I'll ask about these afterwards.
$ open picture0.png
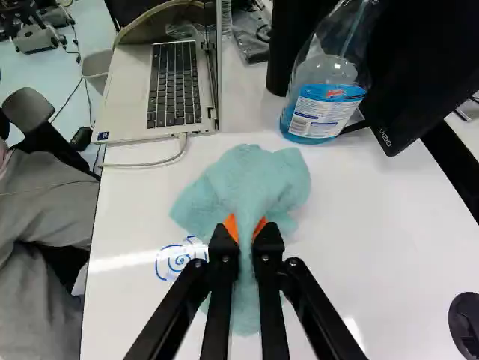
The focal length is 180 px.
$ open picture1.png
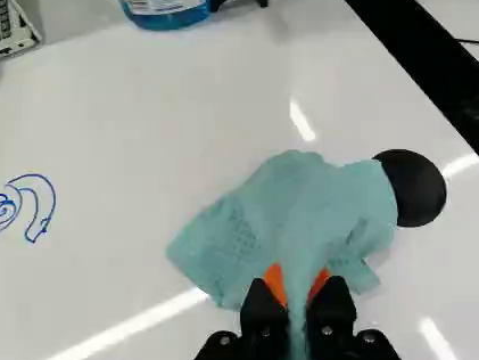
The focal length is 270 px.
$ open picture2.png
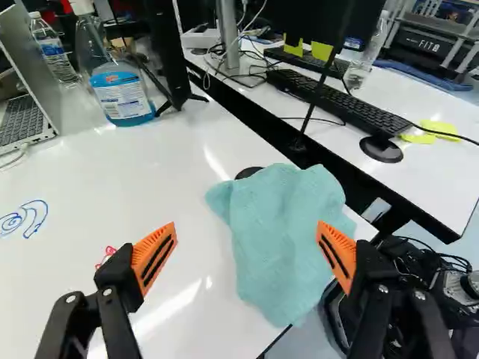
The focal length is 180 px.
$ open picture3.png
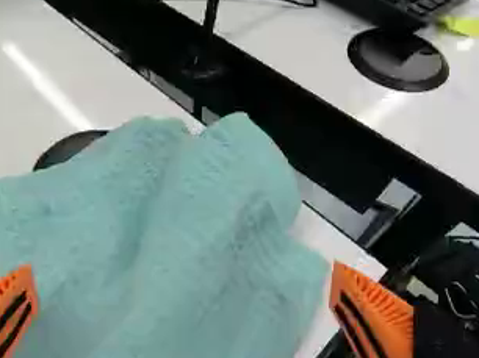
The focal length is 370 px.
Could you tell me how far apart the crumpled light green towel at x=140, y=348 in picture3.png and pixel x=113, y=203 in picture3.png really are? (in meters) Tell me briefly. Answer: roughly 0.082 m
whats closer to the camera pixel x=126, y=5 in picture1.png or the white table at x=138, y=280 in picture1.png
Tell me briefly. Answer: Should be the white table at x=138, y=280 in picture1.png.
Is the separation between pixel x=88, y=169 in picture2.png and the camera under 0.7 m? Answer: yes
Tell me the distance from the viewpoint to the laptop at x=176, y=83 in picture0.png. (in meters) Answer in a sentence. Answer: The laptop at x=176, y=83 in picture0.png sits about 0.372 m away.
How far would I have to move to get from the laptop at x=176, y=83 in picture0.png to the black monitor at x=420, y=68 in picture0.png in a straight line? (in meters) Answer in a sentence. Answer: It comes to 0.400 m.
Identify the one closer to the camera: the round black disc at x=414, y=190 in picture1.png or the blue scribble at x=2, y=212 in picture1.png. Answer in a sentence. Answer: The closer one is the round black disc.
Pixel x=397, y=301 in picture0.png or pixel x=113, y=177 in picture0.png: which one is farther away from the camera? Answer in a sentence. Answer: Pixel x=113, y=177 in picture0.png is deeper.
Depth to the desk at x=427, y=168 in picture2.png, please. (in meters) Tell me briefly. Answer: Depth: 0.362 m.
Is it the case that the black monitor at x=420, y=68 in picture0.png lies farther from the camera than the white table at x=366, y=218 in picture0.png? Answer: no
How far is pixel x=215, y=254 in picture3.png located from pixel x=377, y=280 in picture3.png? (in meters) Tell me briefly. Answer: Estimated: 0.124 m.
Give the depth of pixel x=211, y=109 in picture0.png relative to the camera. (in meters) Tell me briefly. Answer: Around 0.347 m.
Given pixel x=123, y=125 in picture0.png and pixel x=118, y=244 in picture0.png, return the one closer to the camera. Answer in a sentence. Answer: It looks like pixel x=118, y=244 in picture0.png is nearer.
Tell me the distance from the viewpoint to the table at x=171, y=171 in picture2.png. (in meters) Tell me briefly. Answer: 0.349 m, roughly.
